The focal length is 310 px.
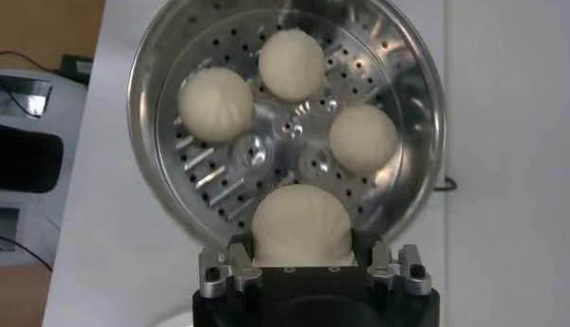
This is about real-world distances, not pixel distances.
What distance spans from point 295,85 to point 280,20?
4.01 inches

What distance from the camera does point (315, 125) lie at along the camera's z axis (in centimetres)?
35.3

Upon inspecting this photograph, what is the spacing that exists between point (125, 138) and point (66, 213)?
0.433ft

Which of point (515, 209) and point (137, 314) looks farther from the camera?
point (515, 209)

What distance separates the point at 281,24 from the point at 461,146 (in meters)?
0.385

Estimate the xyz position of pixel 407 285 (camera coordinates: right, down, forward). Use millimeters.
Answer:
(60, 59, 149)

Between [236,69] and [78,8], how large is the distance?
1.249 m

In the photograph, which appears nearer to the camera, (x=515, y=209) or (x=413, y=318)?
(x=413, y=318)

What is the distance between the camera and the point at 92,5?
1.231 m

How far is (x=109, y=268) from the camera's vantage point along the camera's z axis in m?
0.434

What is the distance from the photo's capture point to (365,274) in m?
0.158

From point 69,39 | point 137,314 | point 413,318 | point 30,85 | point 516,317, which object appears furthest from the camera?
point 69,39

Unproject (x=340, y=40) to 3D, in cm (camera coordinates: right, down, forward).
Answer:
(6.7, -14.8, 37.4)

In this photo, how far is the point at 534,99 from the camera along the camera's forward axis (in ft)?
1.908

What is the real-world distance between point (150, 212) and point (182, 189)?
0.565 feet

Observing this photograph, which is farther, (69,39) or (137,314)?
(69,39)

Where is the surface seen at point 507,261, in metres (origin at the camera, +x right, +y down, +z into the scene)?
(0.382, 0.169, 0.521)

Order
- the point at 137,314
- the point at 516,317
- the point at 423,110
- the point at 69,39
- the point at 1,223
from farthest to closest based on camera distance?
the point at 69,39, the point at 1,223, the point at 516,317, the point at 137,314, the point at 423,110

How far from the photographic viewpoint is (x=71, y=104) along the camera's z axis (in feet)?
3.078

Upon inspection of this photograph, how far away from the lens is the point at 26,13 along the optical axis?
1186mm

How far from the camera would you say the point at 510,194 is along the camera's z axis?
1.777ft

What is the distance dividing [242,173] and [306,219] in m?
0.133

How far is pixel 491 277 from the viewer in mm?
512
